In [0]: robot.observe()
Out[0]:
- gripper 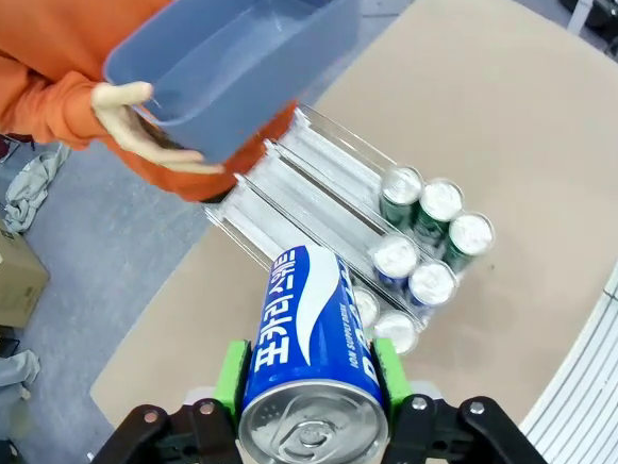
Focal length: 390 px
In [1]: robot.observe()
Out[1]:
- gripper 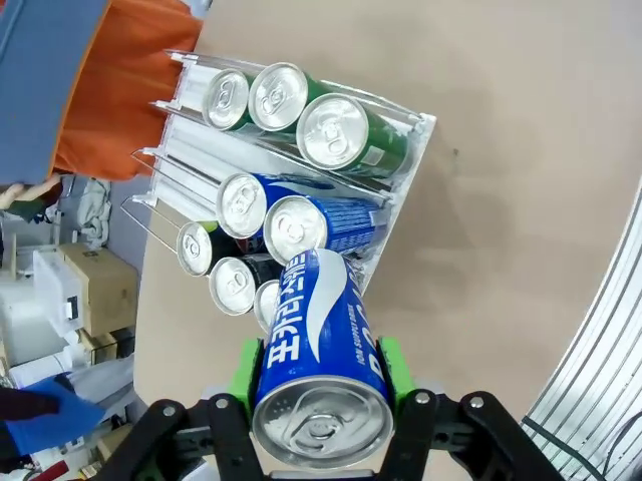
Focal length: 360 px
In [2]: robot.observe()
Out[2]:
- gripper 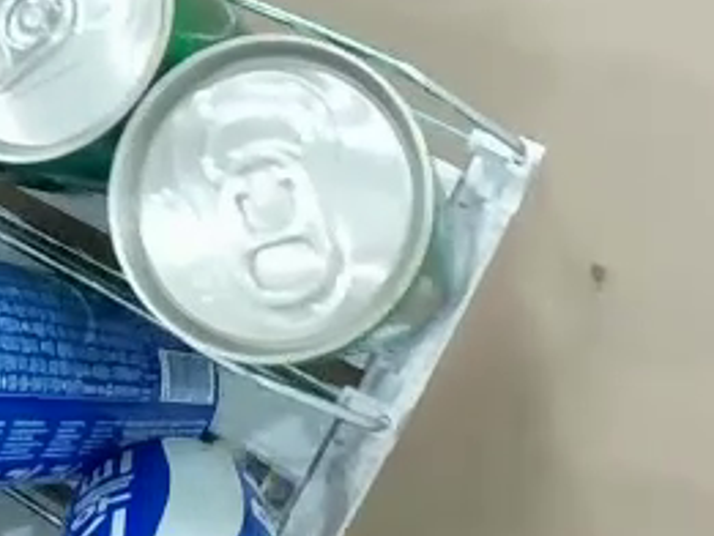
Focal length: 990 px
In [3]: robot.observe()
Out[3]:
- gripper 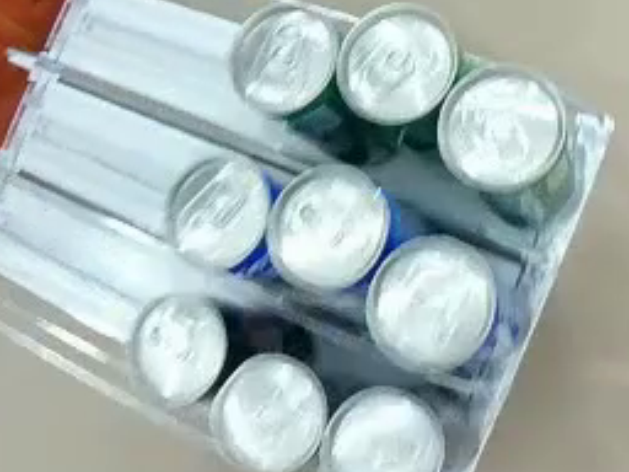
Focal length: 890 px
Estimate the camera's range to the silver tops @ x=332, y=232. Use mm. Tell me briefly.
367 mm.
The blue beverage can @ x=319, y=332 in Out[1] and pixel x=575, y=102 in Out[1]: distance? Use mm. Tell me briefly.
Just about 324 mm.
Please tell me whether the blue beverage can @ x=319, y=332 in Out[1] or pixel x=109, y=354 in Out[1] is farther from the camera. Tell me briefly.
That's pixel x=109, y=354 in Out[1].
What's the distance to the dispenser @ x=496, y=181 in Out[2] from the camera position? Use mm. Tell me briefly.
Close to 283 mm.
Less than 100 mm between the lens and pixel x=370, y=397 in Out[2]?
No.
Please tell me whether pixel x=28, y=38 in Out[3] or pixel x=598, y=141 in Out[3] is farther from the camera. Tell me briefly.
Pixel x=28, y=38 in Out[3] lies farther out.
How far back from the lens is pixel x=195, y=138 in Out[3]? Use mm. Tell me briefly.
Maybe 551 mm.
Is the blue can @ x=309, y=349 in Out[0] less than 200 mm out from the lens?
Yes.
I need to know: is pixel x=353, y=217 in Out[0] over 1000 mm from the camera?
No.
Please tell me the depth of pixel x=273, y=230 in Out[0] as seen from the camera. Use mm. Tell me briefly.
610 mm from the camera.
